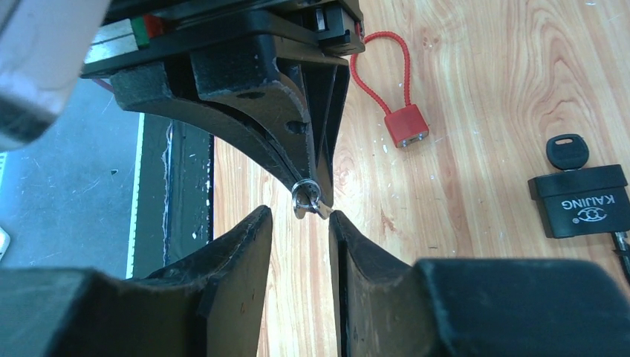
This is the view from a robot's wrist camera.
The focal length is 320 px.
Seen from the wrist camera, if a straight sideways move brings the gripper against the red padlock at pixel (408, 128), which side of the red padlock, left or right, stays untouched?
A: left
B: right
B: right

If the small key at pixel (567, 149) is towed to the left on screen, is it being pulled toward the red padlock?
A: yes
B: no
A: yes

